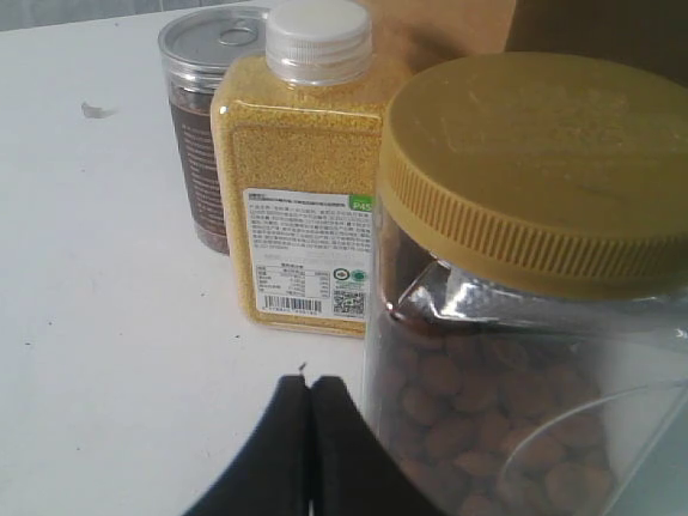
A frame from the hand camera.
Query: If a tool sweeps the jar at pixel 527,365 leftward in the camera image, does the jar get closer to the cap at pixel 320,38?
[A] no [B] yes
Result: [B]
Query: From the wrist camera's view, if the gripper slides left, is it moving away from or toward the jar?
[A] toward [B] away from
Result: [B]
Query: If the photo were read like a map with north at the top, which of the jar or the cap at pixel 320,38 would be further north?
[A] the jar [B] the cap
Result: [B]
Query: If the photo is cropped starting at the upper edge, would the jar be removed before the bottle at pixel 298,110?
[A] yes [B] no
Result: [B]
